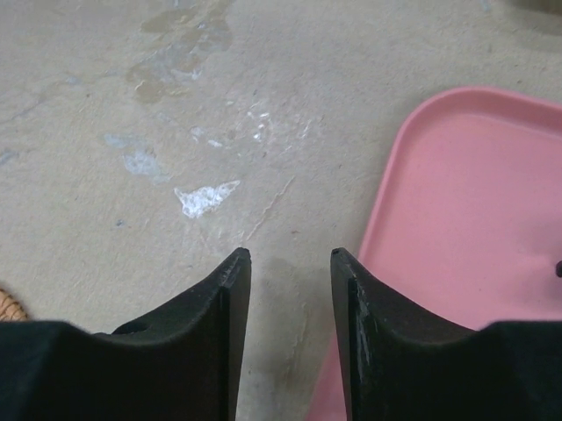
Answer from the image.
Query: Can you measure the spot at pixel (305, 213) to the spot at pixel (474, 225)? Answer in metres. Roughly is fine. Answer in a sentence.
Result: The vector from the spot at pixel (305, 213) to the spot at pixel (474, 225) has a length of 0.07 metres.
Query: Is the spot at pixel (111, 273) further away from the camera than the spot at pixel (436, 273)?
Result: yep
Query: How far is the spot at pixel (436, 273) from the spot at pixel (111, 273)? Answer in metres. Roughly is fine. Answer in a sentence.
Result: Taking depth into account, the spot at pixel (436, 273) and the spot at pixel (111, 273) are 0.15 metres apart.
Query: What's the camera depth reading for the spot at pixel (474, 225)? Answer in metres. Roughly is fine. Answer in a sentence.
Result: The distance between the lens and the spot at pixel (474, 225) is 0.16 metres.
Query: Measure the straight-line distance from the spot at pixel (534, 175) to the spot at pixel (549, 113). Answer in metres. Roughly is fine. Answer in a sentence.
Result: The vector from the spot at pixel (534, 175) to the spot at pixel (549, 113) has a length of 0.03 metres.
Query: Please report the distance between the lens and the spot at pixel (305, 213). Answer in metres. Roughly is fine. Answer in a sentence.
Result: In camera coordinates, the spot at pixel (305, 213) has a depth of 0.17 metres.
Query: Is the camera more than 0.1 metres away from the spot at pixel (440, 145)?
Result: yep
Query: The spot at pixel (534, 175) closer than 0.09 metres to the lens?
Result: nope
